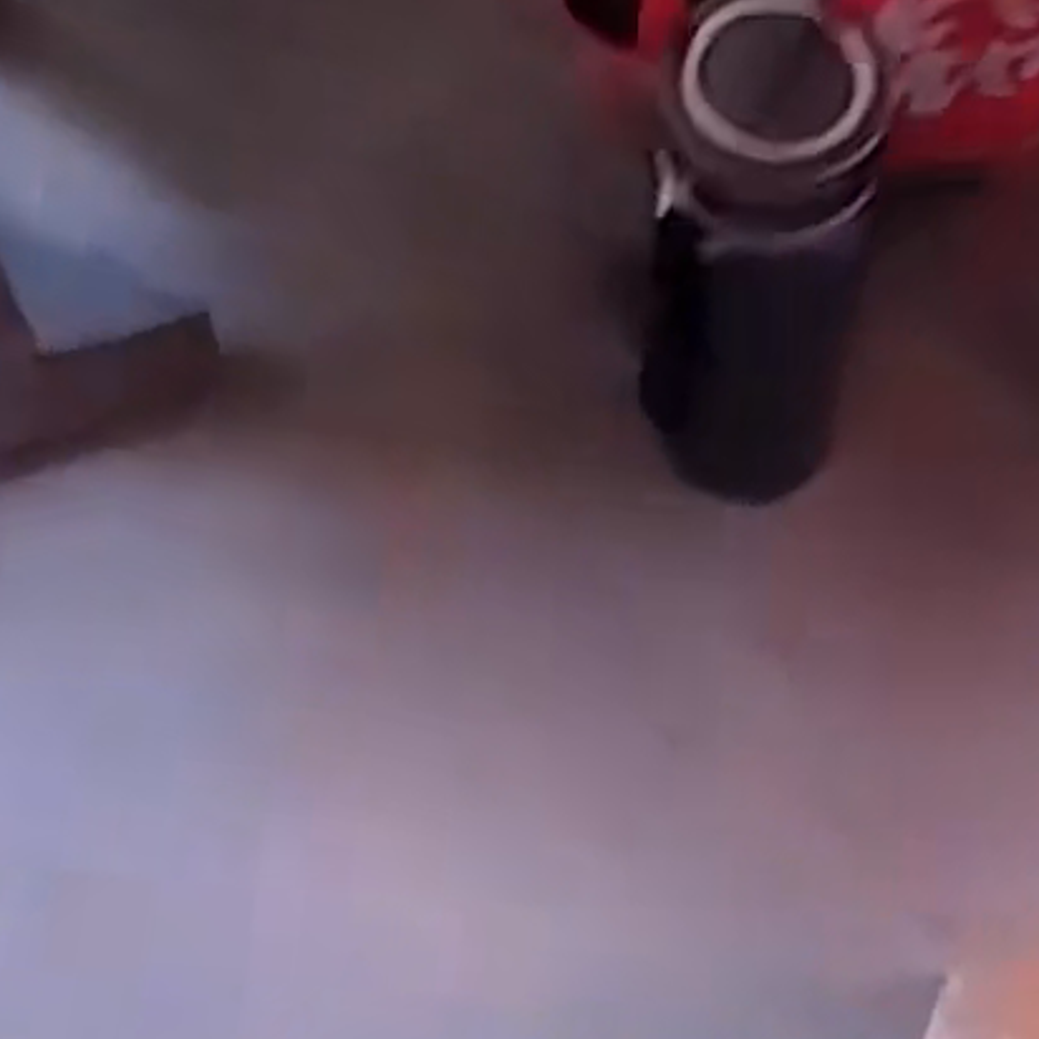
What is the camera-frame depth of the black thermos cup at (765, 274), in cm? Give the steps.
Edge pixels: (796, 0), (714, 495)
Physical size across the line of sight ≈ 17.8 cm
Size in the image = √((796 − 714)² + (495 − 0)²) = 502 px
Focal length ≈ 1650 px
Depth = focal length × physical size / size in the image = 1650 × 17.8 / 502 = 58.5 cm
